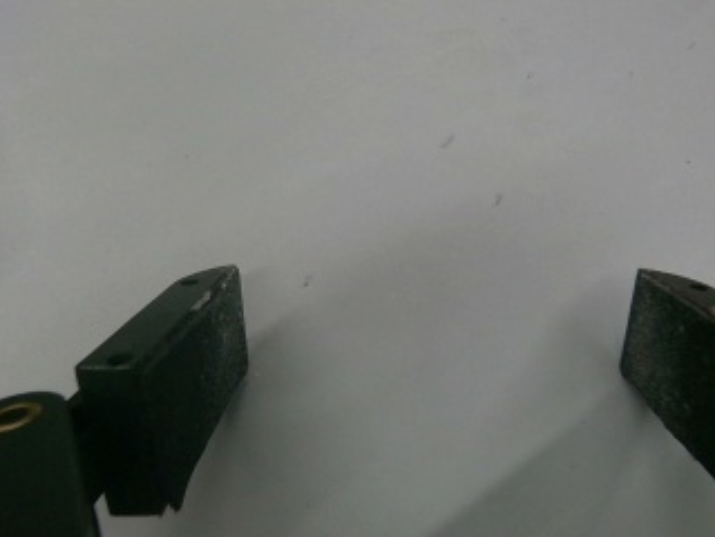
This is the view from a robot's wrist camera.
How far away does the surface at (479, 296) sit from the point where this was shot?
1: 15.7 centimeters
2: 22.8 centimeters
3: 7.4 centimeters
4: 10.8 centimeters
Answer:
4
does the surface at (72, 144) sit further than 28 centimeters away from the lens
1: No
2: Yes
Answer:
1
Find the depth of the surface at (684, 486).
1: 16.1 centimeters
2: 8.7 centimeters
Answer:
2
